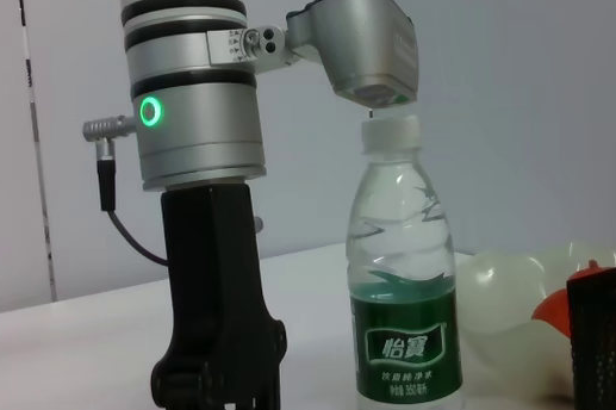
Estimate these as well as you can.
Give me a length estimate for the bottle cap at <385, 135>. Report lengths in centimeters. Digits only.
3.1

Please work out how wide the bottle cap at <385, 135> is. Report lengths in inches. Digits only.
0.7

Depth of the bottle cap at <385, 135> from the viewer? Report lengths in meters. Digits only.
0.384

